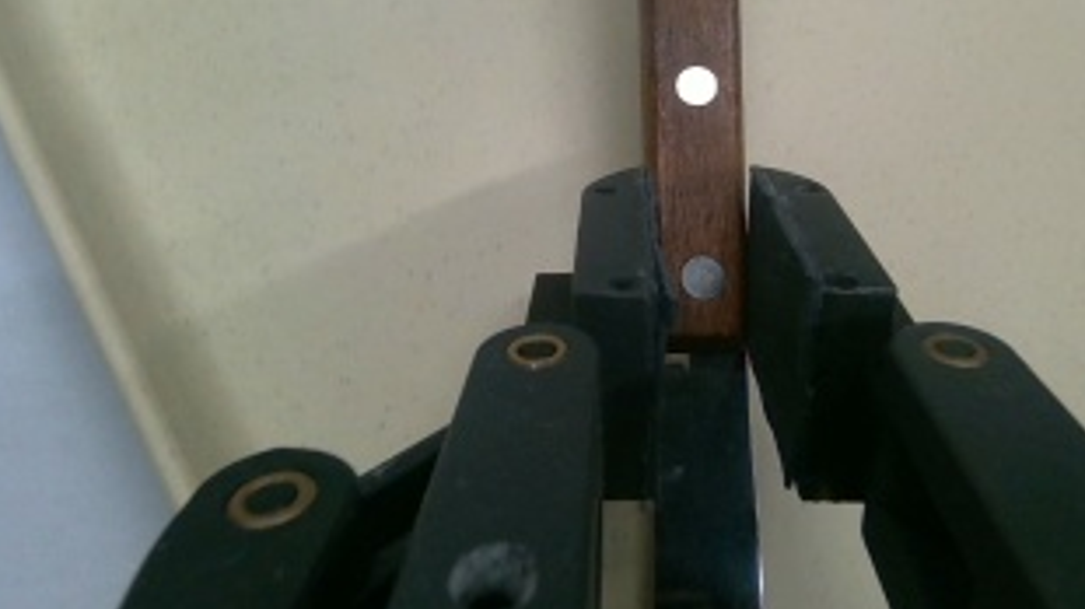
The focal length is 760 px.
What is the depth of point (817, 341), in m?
0.076
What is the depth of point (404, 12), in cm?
12.8
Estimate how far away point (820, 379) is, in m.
0.077
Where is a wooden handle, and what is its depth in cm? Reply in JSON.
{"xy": [677, 131], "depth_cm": 10.0}
